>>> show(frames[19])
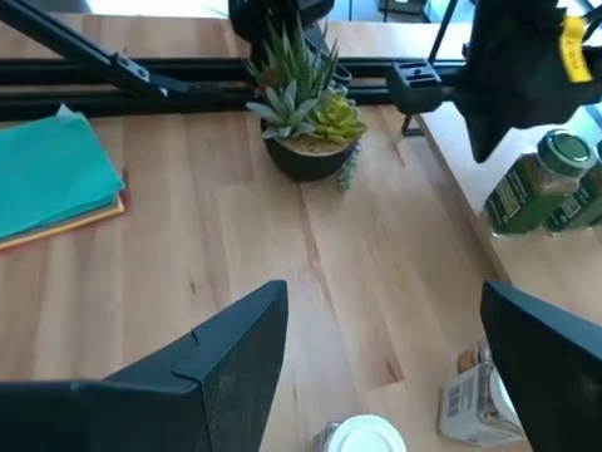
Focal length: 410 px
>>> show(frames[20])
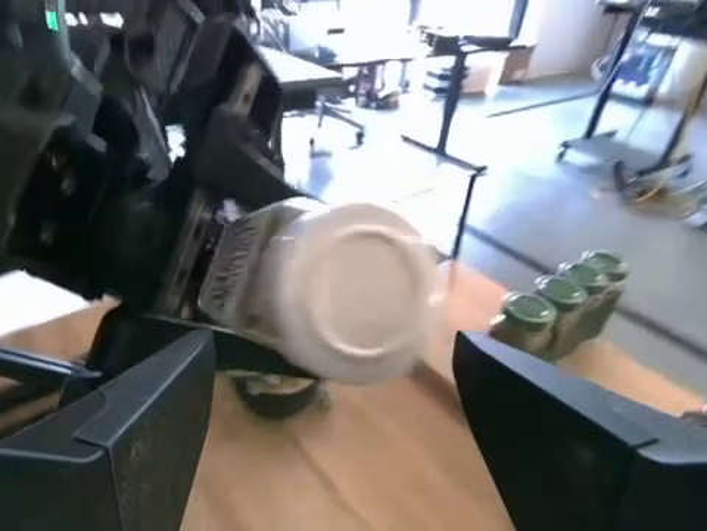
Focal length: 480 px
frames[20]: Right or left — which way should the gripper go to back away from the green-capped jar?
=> left
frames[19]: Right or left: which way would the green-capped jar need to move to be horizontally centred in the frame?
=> left
